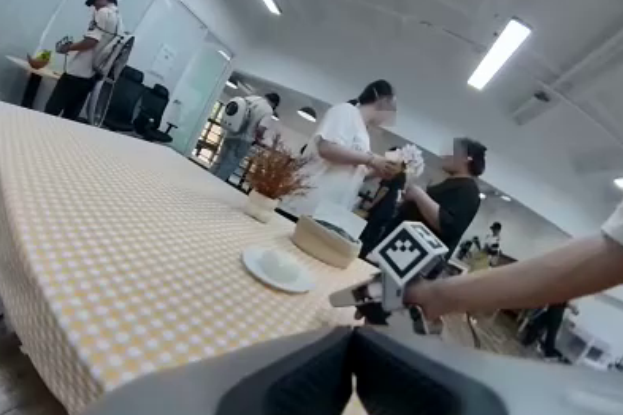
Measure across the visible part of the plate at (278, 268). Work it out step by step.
True span ~ 15.5 cm
Edges: (244, 250), (310, 289)
Span in pixels = sqrt((310 - 244)**2 + (289 - 250)**2) = 77 px
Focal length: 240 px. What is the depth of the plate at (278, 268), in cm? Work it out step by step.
Depth = focal length * true span / span in pixels = 240 * 15.5 / 77 = 48.3 cm
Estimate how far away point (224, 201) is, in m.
0.709
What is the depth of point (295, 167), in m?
0.718
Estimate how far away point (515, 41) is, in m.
1.582
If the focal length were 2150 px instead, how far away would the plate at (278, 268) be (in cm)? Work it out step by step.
Depth = focal length * true span / span in pixels = 2150 * 15.5 / 77 = 432.8 cm
